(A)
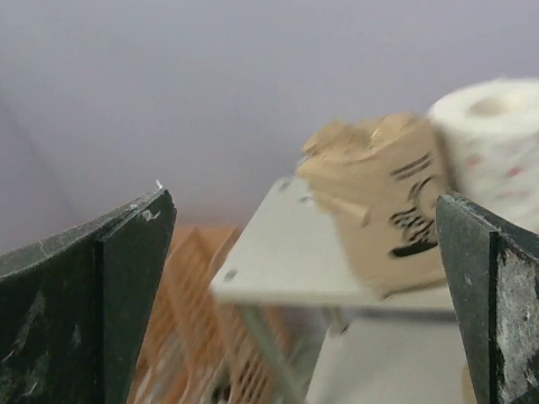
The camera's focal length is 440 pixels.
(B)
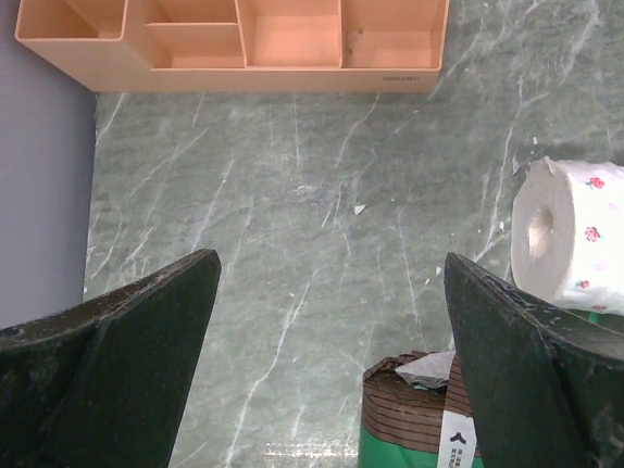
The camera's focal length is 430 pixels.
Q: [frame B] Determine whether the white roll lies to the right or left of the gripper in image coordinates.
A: right
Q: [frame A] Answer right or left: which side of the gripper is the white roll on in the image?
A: right
